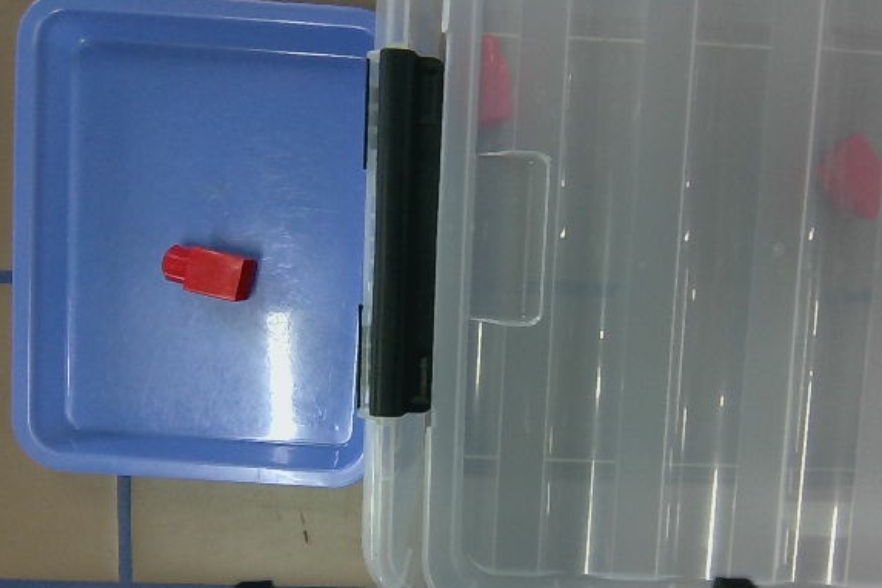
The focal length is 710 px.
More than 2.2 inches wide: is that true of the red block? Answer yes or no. No
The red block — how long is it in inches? 2.5 inches
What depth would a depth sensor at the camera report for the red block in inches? 19.4 inches
